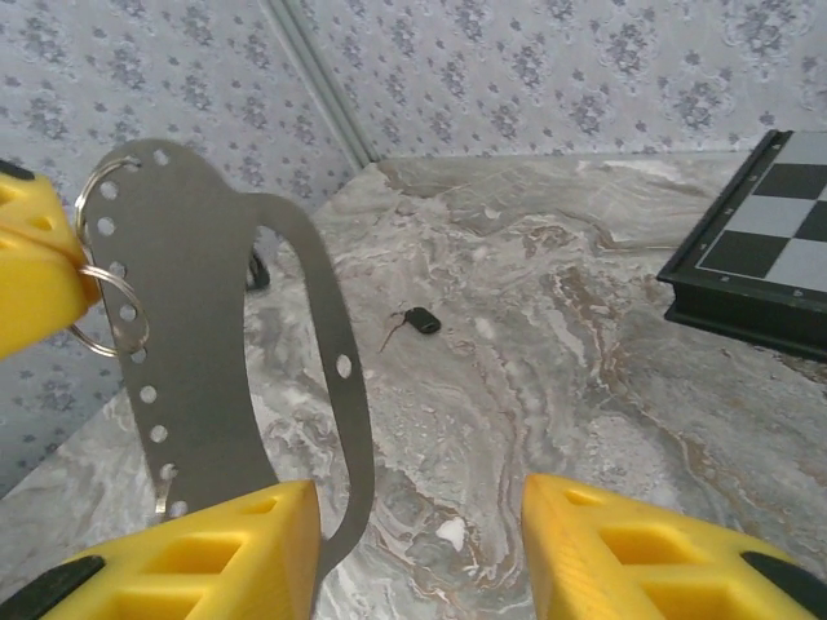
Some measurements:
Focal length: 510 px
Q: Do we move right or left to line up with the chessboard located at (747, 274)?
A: right
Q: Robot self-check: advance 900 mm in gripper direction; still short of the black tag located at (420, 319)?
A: No.
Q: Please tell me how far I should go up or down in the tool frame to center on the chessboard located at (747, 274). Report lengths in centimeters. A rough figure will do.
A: 4 down
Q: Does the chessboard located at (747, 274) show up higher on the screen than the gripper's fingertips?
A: Yes.
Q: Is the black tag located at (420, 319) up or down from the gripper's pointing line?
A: down
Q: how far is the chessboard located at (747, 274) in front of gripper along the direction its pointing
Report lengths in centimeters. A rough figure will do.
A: 22
